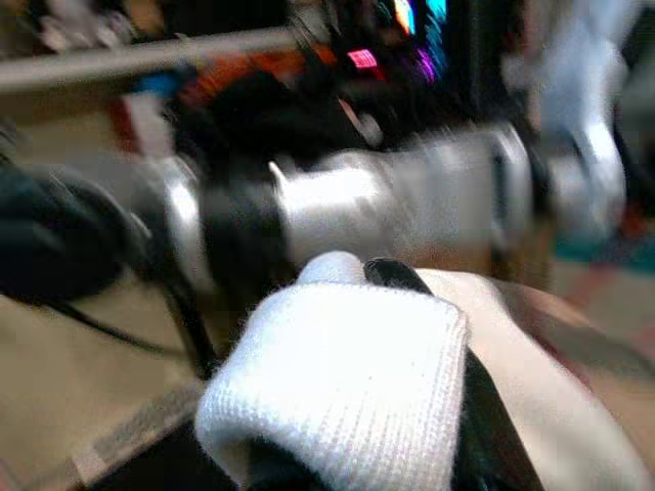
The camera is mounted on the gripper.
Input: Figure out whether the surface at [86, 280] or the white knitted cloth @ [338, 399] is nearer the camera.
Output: The white knitted cloth @ [338, 399]
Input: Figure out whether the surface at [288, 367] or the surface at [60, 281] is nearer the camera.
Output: The surface at [288, 367]
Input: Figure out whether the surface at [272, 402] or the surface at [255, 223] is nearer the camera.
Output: The surface at [272, 402]
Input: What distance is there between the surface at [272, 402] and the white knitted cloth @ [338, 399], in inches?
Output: 0.3 inches
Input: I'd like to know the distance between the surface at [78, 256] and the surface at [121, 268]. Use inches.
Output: 0.7 inches
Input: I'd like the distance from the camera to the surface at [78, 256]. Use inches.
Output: 7.5 inches
